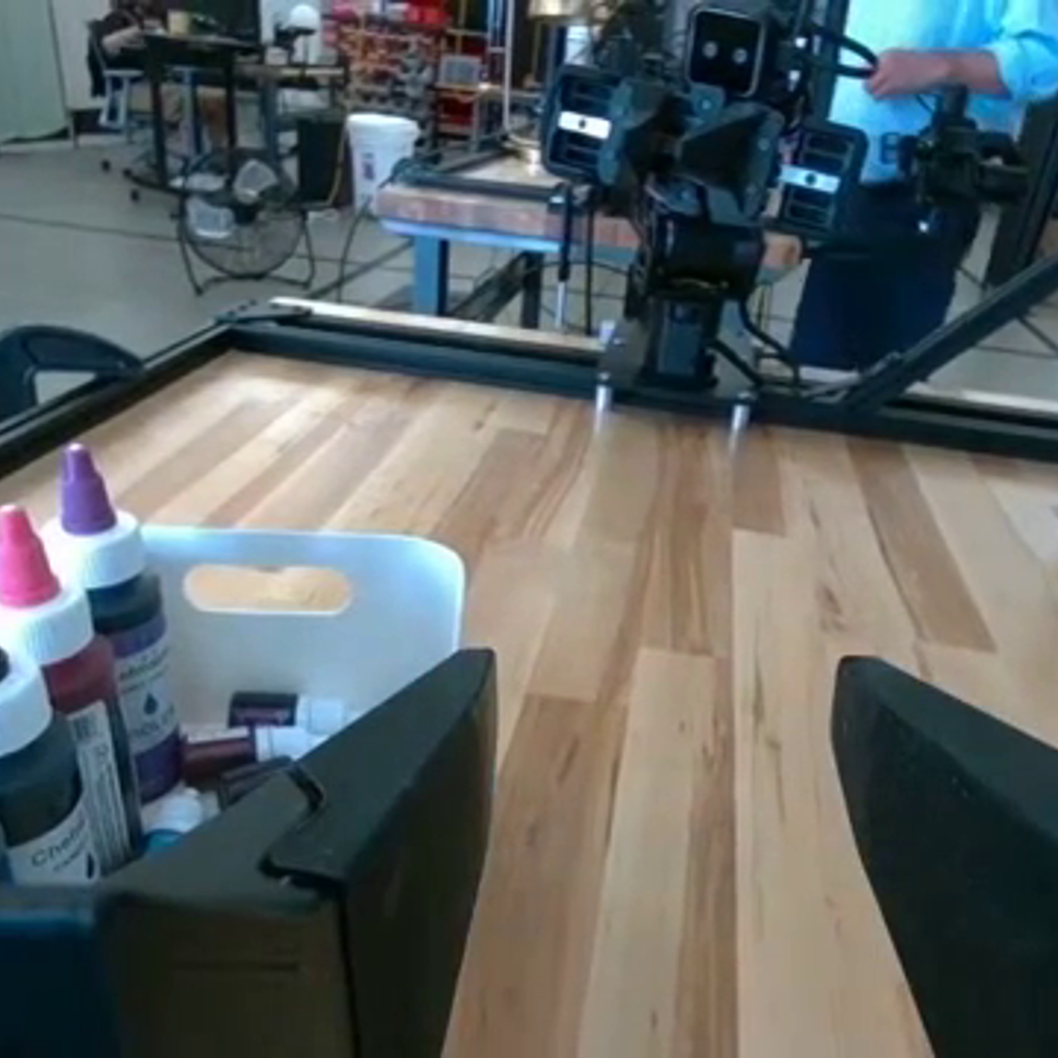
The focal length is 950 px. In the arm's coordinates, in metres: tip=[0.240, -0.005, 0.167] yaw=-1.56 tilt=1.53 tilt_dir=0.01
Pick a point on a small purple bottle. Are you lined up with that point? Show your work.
Small purple bottle: pixel (98, 548)
Where the gripper would land if lowered straight down: below the picture
Error right in the picture ≈ -0.152 m
Error up in the picture ≈ 0.161 m
Picture right, in the arm's axes = (cos(yaw), sin(yaw)) = (cos(-1.56), sin(-1.56)) = (0.011, -1.000)
Picture up, in the arm's axes = (-sin(yaw), cos(yaw)) = (1.000, 0.011)
Move = error right × picture right + error up × picture up = -0.152 × (0.011, -1.000) + 0.161 × (1.000, 0.011) = (0.159, 0.154) m
Target = tip + move = (0.240, -0.005) + (0.159, 0.154) = (0.399, 0.149) m
Length of the move = √(0.159² + 0.154²) = 0.221 m
Lined up (within 0.02 m)? 0.221 ≥ 0.02, so no
